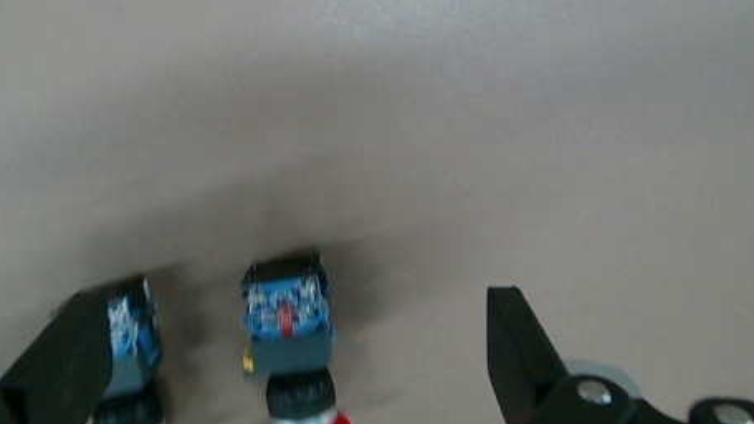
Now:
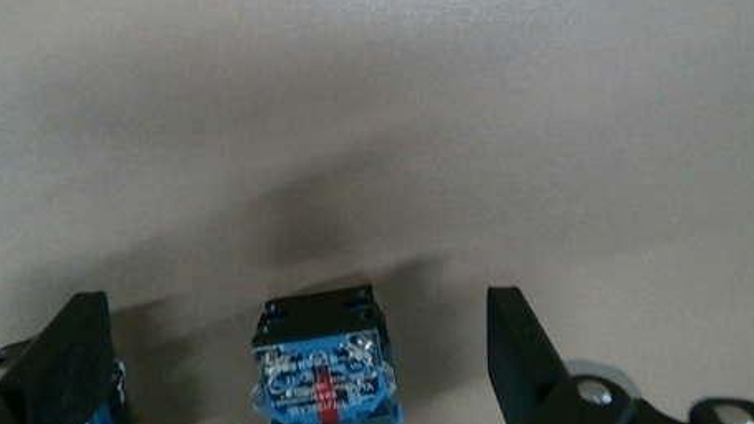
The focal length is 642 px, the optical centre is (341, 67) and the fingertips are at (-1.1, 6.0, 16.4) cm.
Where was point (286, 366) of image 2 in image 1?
[261, 300]
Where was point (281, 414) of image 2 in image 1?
[258, 330]
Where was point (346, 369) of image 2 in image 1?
[298, 302]
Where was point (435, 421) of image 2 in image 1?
[360, 343]
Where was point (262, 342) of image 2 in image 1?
[246, 284]
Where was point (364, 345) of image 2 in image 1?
[310, 286]
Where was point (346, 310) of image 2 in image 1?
[301, 268]
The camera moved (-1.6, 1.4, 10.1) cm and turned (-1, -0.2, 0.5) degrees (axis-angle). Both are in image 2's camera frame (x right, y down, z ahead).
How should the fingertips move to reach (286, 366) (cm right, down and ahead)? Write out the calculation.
In image 1: (261, 300)
Lens distortion: small
With the camera's turn undone = (261, 300) rotated by (1, 0.2, -0.5) degrees = (266, 288)
Parallax in y = 288 - 366 = -78 px
Pixels from centre = 288 - 67 = 221 px
Depth = (focal length × move down - pixels from centre × move ahead) / parallax = (642 × 1.4 - 221 × 10.1) / (-78) = (898.8 - 2232.1) / (-78) = -1333.3 / (-78) = 17.1 cm
Right of the camera = (x - centre x) × depth / focal length = (286 - 341) × 17.1 / 642 = -1.5 cm
Down from the camera = (y - centre y) × depth / focal length = (366 - 67) × 17.1 / 642 = 8.0 cm
From the fingertips = (right, down, depth) - fingertips = (-1.5, 8.0, 17.1) - (-1.1, 6.0, 16.4) = (-0.4, 2.0, 0.7) cm
Between the fingers? no
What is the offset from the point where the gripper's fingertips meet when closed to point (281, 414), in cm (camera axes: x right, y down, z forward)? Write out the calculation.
In image 1: (258, 330)
Lens distortion: small
With the camera's turn undone = (258, 330) rotated by (1, 0.2, -0.5) degrees = (263, 318)
Parallax in y = 318 - 414 = -96 px
Pixels from centre = 318 - 67 = 251 px
Depth = (focal length × move down - pixels from centre × move ahead) / parallax = (642 × 1.4 - 251 × 10.1) / (-96) = (898.8 - 2535.1) / (-96) = -1636.3 / (-96) = 17.0 cm
Right of the camera = (x - centre x) × depth / focal length = (281 - 341) × 17.0 / 642 = -1.6 cm
Down from the camera = (y - centre y) × depth / focal length = (414 - 67) × 17.0 / 642 = 9.2 cm
From the fingertips = (right, down, depth) - fingertips = (-1.6, 9.2, 17.0) - (-1.1, 6.0, 16.4) = (-0.5, 3.2, 0.6) cm
Between the fingers? no
